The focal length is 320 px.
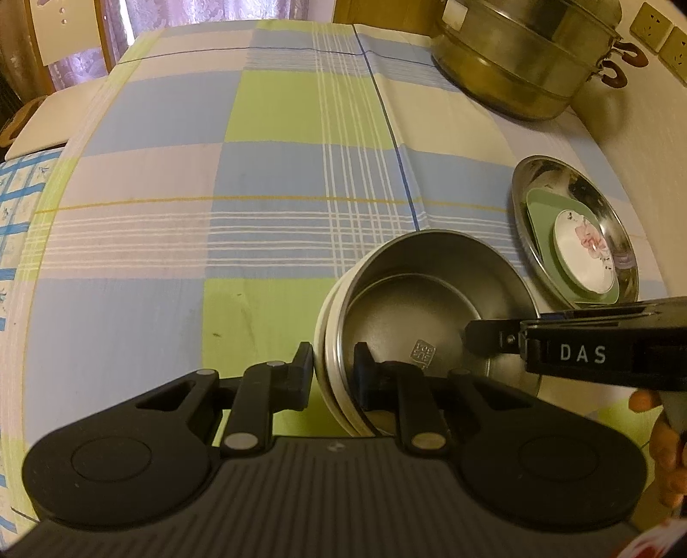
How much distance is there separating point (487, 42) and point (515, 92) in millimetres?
82

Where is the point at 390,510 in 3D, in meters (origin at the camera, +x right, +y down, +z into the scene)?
(0.009, 0.040, 0.042)

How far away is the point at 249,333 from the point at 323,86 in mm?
309

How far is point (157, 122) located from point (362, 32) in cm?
38.2

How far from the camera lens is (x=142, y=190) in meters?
0.253

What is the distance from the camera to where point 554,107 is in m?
0.351

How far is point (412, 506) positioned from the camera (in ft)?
0.140

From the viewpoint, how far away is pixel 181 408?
0.227 feet

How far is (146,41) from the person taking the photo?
37.3 centimetres

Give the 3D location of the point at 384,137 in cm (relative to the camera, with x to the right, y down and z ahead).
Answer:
(5.3, -14.7, 32.3)

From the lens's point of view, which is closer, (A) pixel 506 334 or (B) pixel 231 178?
(A) pixel 506 334

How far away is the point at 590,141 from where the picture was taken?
42.9 cm

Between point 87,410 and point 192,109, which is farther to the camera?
point 192,109

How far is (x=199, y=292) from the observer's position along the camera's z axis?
0.225m

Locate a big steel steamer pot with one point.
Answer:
(524, 60)

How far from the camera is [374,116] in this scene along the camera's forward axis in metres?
0.338

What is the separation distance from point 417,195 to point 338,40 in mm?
332

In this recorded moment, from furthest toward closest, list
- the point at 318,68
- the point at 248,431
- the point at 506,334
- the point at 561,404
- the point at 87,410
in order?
the point at 318,68 > the point at 561,404 > the point at 87,410 > the point at 506,334 > the point at 248,431
